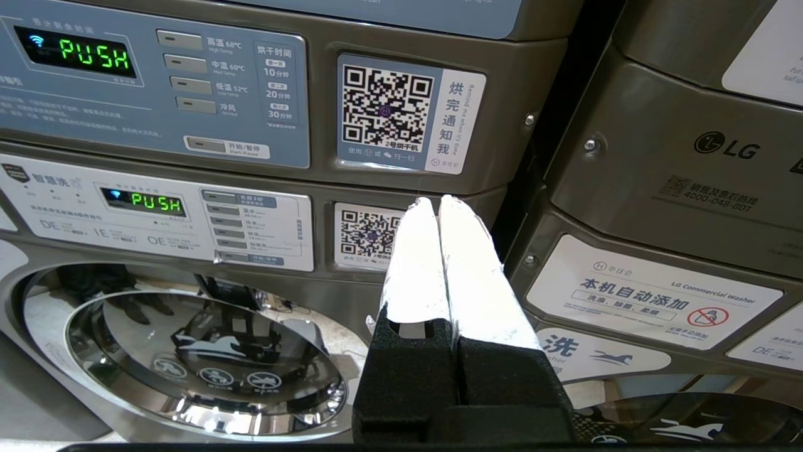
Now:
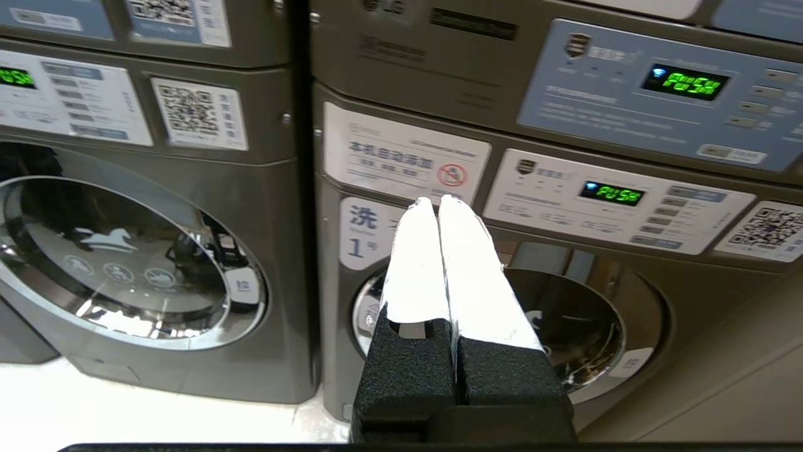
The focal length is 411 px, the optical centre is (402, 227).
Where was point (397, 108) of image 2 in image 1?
[672, 251]
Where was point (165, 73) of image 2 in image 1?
[356, 199]
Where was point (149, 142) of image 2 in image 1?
[310, 267]
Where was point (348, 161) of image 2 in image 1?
[571, 296]
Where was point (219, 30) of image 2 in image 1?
[454, 156]
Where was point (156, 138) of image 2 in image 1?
[320, 263]
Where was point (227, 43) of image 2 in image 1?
[459, 169]
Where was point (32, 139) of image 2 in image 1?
[159, 262]
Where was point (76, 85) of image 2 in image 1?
[239, 212]
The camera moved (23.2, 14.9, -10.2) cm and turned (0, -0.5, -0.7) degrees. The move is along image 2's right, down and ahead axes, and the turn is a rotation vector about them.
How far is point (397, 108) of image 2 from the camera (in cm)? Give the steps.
Same point in image 1: (672, 251)
Lens distortion: small
Without the rotation = (672, 251) rotated by (0, 0.5, 0.7) degrees = (677, 254)
Parallax in x = 677 - 397 = 280 px
Pixels from centre = 677 - 402 = 275 px
Depth = (focal length * move right - pixels from centre * move ahead) / parallax = (411 * 23.2 - 275 * (-10.2)) / 280 = (9535.2 - (-2805)) / 280 = 12340.2 / 280 = 44.1 cm
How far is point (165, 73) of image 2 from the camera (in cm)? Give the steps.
Same point in image 1: (356, 199)
Lens distortion: small
Without the rotation = (356, 199) rotated by (0, 0.5, 0.7) degrees = (360, 198)
Parallax in x = 360 - 165 = 195 px
Pixels from centre = 360 - 402 = -42 px
Depth = (focal length * move right - pixels from centre * move ahead) / parallax = (411 * 23.2 - (-42) * (-10.2)) / 195 = (9535.2 - 428.4) / 195 = 9106.8 / 195 = 46.7 cm
